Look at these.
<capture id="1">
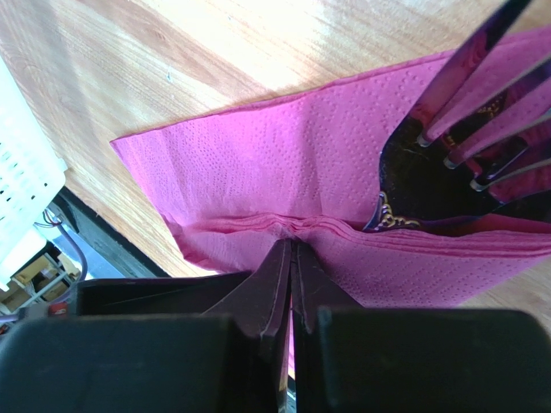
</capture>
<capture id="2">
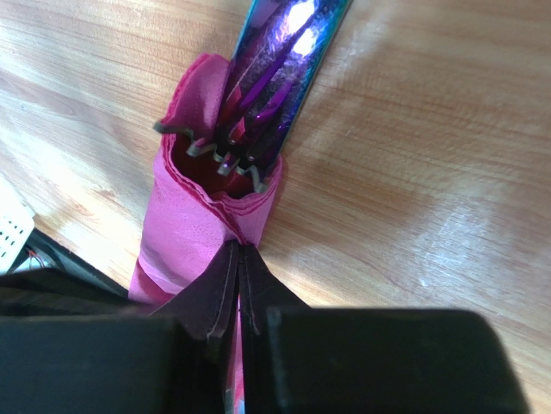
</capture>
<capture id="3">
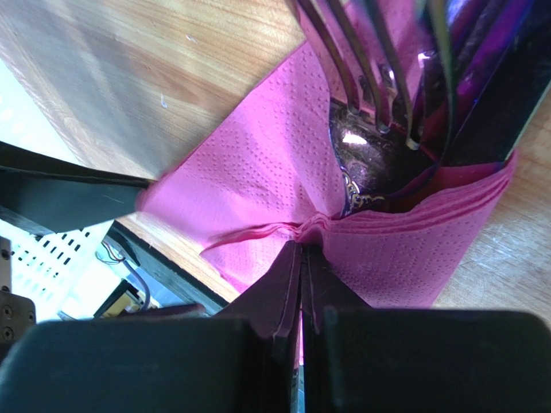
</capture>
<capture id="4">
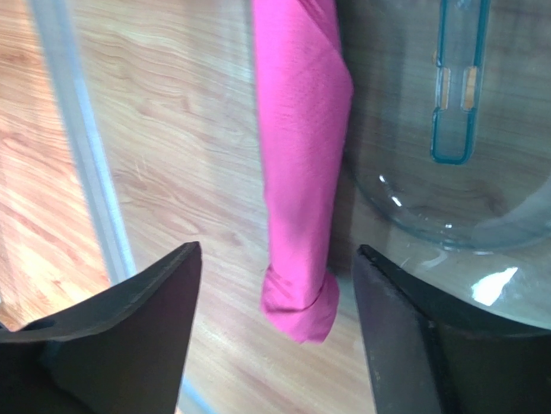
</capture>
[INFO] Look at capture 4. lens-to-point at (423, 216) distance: 16.3 cm
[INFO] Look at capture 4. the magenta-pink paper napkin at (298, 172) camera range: 14.1 cm
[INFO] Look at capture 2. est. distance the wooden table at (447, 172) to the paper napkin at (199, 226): 8.7 cm
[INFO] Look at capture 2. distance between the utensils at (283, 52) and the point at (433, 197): 4.5 cm
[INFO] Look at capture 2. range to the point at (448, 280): 10.2 cm
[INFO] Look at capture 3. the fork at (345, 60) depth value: 7.4 cm
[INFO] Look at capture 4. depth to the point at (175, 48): 20.7 cm
